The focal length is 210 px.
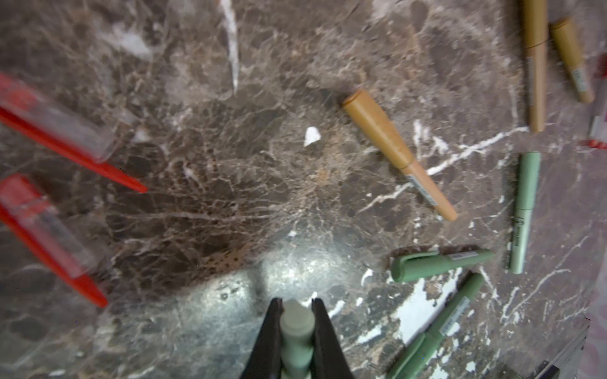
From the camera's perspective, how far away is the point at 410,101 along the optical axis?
14.2 cm

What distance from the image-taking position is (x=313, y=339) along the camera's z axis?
2.90 inches

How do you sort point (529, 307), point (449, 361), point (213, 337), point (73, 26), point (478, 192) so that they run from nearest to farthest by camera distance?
point (73, 26), point (213, 337), point (478, 192), point (449, 361), point (529, 307)

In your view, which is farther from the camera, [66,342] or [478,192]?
[478,192]

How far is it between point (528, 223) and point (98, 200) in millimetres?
363

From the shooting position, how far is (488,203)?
0.21m

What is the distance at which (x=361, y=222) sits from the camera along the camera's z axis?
14.1 centimetres

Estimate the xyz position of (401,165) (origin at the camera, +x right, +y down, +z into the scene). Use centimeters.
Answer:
(6.8, -1.4, 13.5)

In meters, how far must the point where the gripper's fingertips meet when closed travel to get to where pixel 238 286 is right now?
0.03

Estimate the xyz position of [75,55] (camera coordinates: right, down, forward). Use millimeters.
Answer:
(-75, -43, 72)

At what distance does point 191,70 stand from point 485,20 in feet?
0.69

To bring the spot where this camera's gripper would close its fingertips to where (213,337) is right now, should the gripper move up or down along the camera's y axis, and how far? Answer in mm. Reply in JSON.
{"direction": "down", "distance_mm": 22}

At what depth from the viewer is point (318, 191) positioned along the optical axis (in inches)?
4.85

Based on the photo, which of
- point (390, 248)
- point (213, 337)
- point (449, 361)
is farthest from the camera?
point (449, 361)

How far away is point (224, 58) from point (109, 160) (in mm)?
60

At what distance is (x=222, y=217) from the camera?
4.04 inches

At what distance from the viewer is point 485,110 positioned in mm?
179

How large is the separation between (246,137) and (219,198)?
0.098 feet

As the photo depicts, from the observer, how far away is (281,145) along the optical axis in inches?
4.29

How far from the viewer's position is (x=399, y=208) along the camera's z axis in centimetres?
15.5

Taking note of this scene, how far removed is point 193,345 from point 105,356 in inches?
1.37

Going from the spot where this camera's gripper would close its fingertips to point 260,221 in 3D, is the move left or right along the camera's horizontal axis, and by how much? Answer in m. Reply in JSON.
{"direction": "left", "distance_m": 0.018}

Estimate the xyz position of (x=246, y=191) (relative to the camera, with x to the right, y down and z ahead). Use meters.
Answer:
(-0.024, 0.001, 0.105)

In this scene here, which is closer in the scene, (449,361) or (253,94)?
(253,94)

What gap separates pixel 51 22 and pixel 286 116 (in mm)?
86

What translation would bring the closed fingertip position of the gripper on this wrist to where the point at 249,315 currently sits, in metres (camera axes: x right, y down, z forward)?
(-0.024, 0.014, 0.024)
